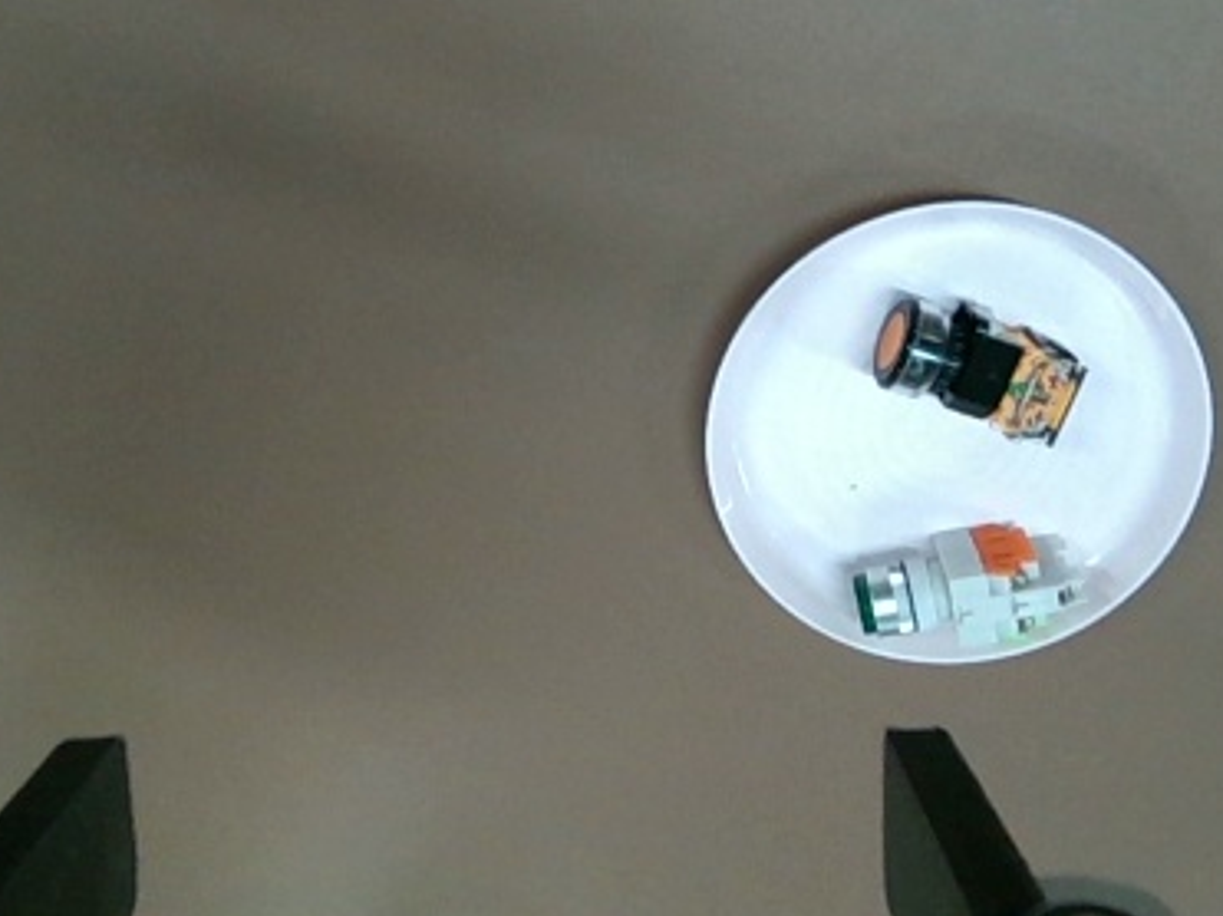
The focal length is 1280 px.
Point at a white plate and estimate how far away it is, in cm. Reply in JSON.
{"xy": [835, 469], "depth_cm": 49.5}
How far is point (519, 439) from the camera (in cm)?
50.4
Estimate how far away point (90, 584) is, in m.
0.537
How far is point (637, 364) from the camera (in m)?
0.491
